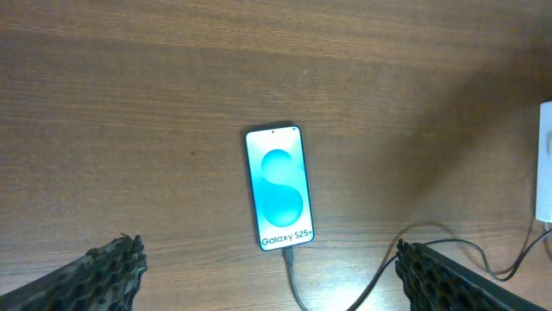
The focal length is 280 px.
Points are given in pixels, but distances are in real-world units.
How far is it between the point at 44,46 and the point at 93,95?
0.235 feet

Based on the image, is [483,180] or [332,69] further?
[483,180]

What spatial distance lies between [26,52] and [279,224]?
0.351m

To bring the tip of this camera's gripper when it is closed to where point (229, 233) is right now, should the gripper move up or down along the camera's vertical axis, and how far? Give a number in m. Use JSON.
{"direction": "down", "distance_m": 0.066}

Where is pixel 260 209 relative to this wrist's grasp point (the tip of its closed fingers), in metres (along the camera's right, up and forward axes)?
(-0.019, -0.035, 0.267)

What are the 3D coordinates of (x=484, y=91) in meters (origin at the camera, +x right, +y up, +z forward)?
(0.341, 0.106, 0.454)

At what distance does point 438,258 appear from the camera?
0.080 metres

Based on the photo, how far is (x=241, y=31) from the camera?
1.183ft

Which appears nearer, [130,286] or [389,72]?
[130,286]

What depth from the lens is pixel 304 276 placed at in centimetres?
38.7

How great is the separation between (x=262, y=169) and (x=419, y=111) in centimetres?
26.0

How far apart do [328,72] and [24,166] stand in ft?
1.256

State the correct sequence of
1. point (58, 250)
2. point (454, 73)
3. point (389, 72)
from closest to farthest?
point (58, 250) < point (389, 72) < point (454, 73)

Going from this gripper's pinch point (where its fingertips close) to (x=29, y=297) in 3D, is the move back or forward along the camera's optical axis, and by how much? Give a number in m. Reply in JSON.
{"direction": "back", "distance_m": 0.039}

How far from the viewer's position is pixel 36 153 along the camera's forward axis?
31.0cm

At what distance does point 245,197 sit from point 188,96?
14.6 cm

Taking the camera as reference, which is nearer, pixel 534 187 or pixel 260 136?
pixel 260 136

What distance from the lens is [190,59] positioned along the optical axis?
0.346m

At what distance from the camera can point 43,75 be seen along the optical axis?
1.018 feet

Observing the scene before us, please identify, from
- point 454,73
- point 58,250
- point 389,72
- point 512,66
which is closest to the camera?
point 58,250

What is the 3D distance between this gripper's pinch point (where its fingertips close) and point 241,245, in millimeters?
286

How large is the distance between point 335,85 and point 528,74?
1.184ft

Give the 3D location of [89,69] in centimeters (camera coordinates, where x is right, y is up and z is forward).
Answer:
(-21.6, 10.0, 32.0)

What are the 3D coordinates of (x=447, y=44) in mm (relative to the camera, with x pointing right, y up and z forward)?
(268, 175, 435)

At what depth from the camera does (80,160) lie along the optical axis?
320mm

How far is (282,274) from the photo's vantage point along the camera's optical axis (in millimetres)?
380

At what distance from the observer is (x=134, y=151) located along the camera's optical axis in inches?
13.14
